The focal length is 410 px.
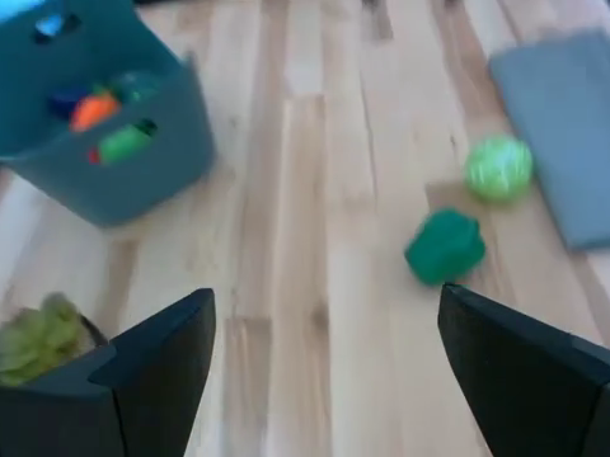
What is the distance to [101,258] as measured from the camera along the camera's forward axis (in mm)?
380

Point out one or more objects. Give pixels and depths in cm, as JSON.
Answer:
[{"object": "teal tupperware", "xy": [93, 107], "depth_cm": 46.7}]

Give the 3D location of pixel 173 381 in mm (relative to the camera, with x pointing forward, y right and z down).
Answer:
(77, -25, 29)

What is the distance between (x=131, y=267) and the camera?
0.368 metres

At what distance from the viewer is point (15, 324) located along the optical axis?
0.847ft

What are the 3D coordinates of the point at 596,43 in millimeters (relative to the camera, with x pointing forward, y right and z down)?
(414, 284, -181)

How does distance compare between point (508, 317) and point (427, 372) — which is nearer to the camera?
point (508, 317)

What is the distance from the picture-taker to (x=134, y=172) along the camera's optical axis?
355mm

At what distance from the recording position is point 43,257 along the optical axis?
1.287 feet

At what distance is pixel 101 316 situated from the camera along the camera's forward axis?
0.344m

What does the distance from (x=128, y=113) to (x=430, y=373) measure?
0.291m

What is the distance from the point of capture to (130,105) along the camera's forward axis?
0.309 meters

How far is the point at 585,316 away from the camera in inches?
11.21

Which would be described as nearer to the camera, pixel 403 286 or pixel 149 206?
pixel 403 286

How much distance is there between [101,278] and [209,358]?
315 millimetres

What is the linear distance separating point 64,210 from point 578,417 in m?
0.472

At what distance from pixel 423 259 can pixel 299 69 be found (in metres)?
0.310

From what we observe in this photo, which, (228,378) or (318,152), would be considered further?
(318,152)
